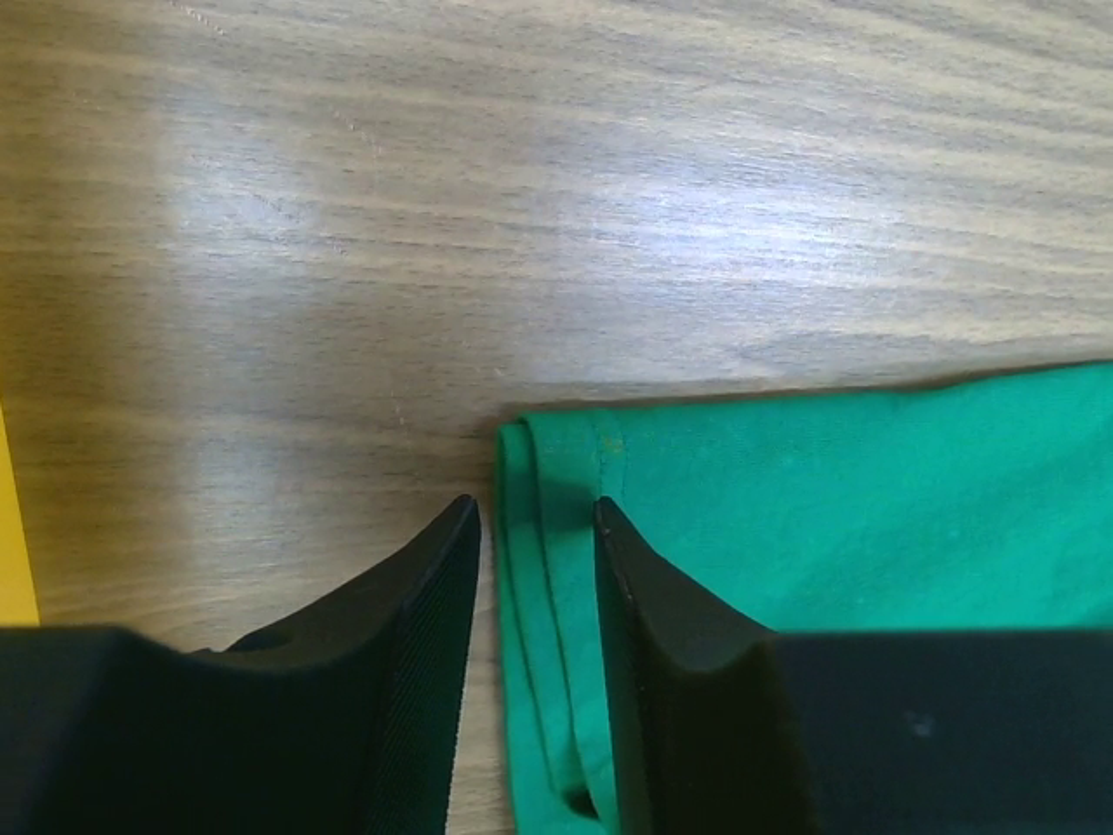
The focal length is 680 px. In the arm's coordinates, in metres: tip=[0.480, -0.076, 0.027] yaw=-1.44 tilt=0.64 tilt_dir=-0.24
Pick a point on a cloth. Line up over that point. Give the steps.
Cloth: at (941, 508)
Spot straight below the gripper: (531, 495)
Gap right in the image ≈ 0.116 m
Gap up in the image ≈ -0.018 m
Image right, in the arm's axes = (cos(yaw), sin(yaw)) = (cos(-1.44), sin(-1.44)) = (0.130, -0.991)
Image up, in the arm's axes = (-sin(yaw), cos(yaw)) = (0.991, 0.130)
Move = gap right · image right + gap up · image up = 0.116 · (0.130, -0.991) + (-0.018) · (0.991, 0.130) = (-0.003, -0.117) m
Goal = tip + move = (0.480, -0.076) + (-0.003, -0.117) = (0.477, -0.193) m
Distance to move = √((-0.003)² + (-0.117)²) = 0.117 m
Lined up to begin with (within 0.02 m)? 0.117 ≥ 0.02, so no
